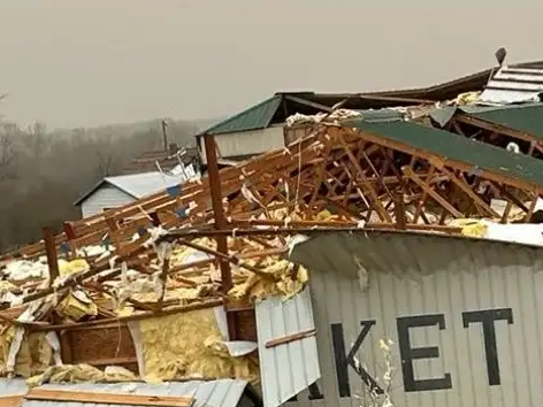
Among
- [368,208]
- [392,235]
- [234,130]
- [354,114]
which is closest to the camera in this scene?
[392,235]

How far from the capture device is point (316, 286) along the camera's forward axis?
48.8 feet

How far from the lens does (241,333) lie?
14.5m

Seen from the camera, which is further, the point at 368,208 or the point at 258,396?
the point at 368,208

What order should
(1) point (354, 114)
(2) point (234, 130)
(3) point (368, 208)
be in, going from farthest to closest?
(2) point (234, 130)
(1) point (354, 114)
(3) point (368, 208)

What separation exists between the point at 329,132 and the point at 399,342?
5.04 meters

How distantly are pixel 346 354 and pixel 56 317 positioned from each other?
416 centimetres

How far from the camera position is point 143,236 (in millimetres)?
16258

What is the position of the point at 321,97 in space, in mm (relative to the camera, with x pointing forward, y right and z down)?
(32297, 1504, -3188)

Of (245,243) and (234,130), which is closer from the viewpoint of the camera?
(245,243)

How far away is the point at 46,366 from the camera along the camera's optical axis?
50.3 feet

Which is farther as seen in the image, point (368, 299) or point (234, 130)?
point (234, 130)

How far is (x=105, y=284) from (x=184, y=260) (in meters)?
1.70

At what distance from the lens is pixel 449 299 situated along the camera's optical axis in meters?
14.3

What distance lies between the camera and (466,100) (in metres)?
30.0

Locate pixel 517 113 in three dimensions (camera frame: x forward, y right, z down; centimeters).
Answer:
(2437, 557, -205)

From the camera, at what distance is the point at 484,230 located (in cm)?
1409

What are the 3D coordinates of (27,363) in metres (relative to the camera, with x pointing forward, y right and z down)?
(15.42, -3.49, 2.29)

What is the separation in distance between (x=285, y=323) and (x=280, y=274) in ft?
2.19

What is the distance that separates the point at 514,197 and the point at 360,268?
13.4 ft

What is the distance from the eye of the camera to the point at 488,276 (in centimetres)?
1411

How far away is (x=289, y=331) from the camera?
14.4 metres

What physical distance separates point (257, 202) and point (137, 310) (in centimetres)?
381
